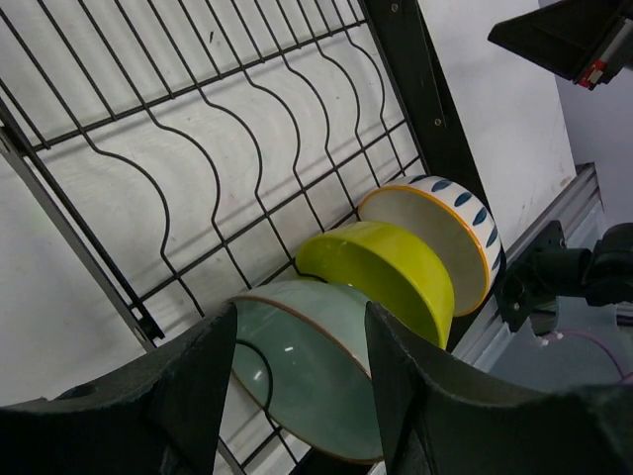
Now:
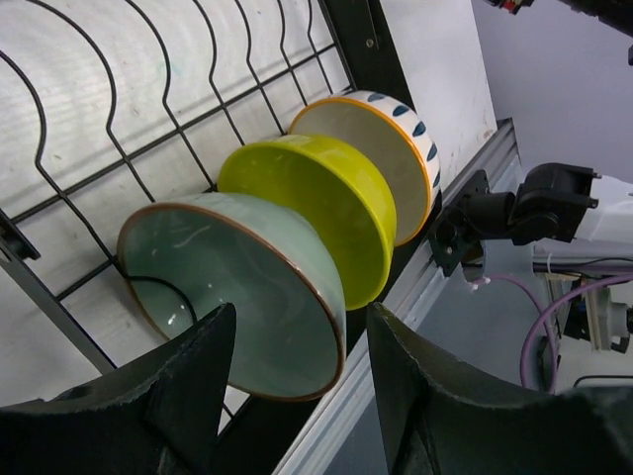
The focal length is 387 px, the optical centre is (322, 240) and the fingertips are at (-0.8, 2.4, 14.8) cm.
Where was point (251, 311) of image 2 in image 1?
[319, 376]
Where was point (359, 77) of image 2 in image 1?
[427, 149]
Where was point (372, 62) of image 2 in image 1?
[439, 137]
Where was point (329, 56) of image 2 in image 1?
[399, 131]
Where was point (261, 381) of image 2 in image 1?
[326, 437]
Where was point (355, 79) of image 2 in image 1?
[424, 151]
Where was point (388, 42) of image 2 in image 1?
[455, 120]
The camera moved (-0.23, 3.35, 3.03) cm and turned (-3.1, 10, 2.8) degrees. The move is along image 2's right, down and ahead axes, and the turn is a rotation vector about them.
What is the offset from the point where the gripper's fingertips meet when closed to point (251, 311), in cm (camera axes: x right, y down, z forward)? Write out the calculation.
Match in image 1: (319, 376)
Lens distortion: small
Without the rotation = (319, 376) rotated by (3.1, -10, -2.8) degrees = (258, 356)
Parallax in y = 356 - 311 = 45 px
Pixels from centre = 356 - 240 = 116 px
Depth = (focal length · move down - pixels from centre · move ahead) / parallax = (387 · 3.35 - 116 · 3.03) / 45 = (1296.45 - 351.48) / 45 = 944.97 / 45 = 21.0 cm
Right of the camera = (x - centre x) · depth / focal length = (251 - 322) · 21.0 / 387 = -3.9 cm
Down from the camera = (y - centre y) · depth / focal length = (311 - 240) · 21.0 / 387 = 3.9 cm
Offset = (right, down, depth) - fingertips = (-3.9, 3.9, 21.0) - (-0.8, 2.4, 14.8) = (-3.1, 1.5, 6.2) cm
Would closing now pinch that exact spot? no
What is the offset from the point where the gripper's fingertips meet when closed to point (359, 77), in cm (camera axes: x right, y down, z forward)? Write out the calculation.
Match in image 1: (427, 149)
Lens distortion: small
Without the rotation = (427, 149) rotated by (3.1, -10, -2.8) degrees = (353, 126)
Parallax in y = 126 - 77 = 49 px
Pixels from centre = 126 - 240 = -114 px
Depth = (focal length · move down - pixels from centre · move ahead) / parallax = (387 · 3.35 - (-114) · 3.03) / 49 = (1296.45 - (-345.42)) / 49 = 1641.87 / 49 = 33.5 cm
Right of the camera = (x - centre x) · depth / focal length = (359 - 322) · 33.5 / 387 = 3.2 cm
Down from the camera = (y - centre y) · depth / focal length = (77 - 240) · 33.5 / 387 = -14.1 cm
Offset = (right, down, depth) - fingertips = (3.2, -14.1, 33.5) - (-0.8, 2.4, 14.8) = (4.0, -16.5, 18.7) cm
Would closing now pinch that exact spot? no
